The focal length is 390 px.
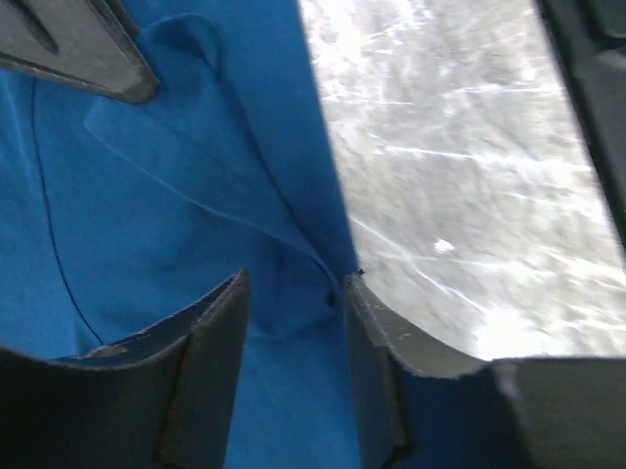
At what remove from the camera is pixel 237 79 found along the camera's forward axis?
20.5 cm

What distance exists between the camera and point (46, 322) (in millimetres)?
201

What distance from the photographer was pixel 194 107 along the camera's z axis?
0.194 meters

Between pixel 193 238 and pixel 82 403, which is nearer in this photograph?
pixel 82 403

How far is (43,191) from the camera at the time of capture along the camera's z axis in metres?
0.209

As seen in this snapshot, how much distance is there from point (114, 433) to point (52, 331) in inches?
7.15

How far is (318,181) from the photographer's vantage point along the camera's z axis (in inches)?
7.61

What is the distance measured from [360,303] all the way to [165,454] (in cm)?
6.2

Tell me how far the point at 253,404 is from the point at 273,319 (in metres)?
0.043

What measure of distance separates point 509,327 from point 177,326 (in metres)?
0.149

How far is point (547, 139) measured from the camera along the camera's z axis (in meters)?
0.182

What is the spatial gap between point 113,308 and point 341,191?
0.423 ft

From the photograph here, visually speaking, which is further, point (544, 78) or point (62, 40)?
point (544, 78)

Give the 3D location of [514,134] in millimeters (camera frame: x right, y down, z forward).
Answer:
(97, -48, 185)

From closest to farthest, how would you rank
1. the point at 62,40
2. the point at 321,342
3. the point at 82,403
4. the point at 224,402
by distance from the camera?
1. the point at 82,403
2. the point at 224,402
3. the point at 62,40
4. the point at 321,342

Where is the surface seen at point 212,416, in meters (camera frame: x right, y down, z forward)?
(-0.025, 0.045, 0.096)

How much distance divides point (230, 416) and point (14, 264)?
167 mm

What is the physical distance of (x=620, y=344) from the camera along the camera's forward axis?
16.6 cm

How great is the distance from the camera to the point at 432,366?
0.221 ft

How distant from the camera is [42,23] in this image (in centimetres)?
13.2

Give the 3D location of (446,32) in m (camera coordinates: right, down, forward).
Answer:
(0.069, -0.104, 0.198)

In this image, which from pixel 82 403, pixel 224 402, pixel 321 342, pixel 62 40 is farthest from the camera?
pixel 321 342

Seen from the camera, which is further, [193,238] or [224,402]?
[193,238]
